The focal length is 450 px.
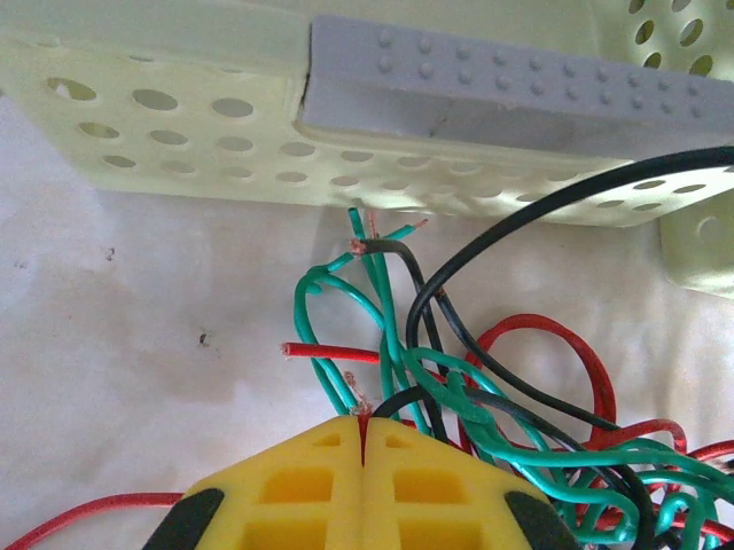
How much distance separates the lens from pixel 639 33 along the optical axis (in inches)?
6.85

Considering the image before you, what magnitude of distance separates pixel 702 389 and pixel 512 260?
0.285ft

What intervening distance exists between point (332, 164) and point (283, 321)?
0.05m

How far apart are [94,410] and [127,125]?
0.07 metres

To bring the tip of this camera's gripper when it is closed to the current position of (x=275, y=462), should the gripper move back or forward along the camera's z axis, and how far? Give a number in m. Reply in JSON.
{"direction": "back", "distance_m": 0.021}

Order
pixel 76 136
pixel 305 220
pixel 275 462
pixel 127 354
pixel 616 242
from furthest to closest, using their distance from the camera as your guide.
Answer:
pixel 616 242 → pixel 305 220 → pixel 127 354 → pixel 76 136 → pixel 275 462

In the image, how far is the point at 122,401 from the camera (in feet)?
0.40

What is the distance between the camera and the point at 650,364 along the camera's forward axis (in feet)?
0.53

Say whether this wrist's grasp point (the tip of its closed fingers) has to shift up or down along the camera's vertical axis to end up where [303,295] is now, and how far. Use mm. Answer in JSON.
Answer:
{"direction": "up", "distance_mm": 30}

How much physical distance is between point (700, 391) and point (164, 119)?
19.6cm

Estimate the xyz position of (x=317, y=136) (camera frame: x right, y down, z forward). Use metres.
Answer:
(-0.009, -0.031, 0.097)

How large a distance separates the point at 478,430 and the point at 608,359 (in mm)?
82

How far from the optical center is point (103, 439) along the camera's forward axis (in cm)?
11.7

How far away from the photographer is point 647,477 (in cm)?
12.1

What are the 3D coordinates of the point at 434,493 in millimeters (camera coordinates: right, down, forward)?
(12, 35, 74)

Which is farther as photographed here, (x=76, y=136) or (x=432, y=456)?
(x=76, y=136)

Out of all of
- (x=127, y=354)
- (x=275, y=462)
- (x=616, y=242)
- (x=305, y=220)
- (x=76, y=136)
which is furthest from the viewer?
(x=616, y=242)

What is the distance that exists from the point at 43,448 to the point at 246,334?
0.189 ft

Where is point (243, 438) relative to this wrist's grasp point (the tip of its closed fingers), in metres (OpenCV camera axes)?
(-0.033, 0.010, 0.031)

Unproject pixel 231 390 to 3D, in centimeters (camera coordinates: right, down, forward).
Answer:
(-3.6, 3.2, 12.8)

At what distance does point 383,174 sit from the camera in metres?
0.12

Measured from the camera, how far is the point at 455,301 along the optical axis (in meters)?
0.15

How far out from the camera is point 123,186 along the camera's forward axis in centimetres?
12.9

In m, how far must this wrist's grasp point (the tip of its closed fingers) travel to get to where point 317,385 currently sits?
0.04

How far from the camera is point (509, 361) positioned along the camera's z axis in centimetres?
15.0

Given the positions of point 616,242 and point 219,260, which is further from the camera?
point 616,242

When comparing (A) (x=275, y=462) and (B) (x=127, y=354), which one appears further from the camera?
(B) (x=127, y=354)
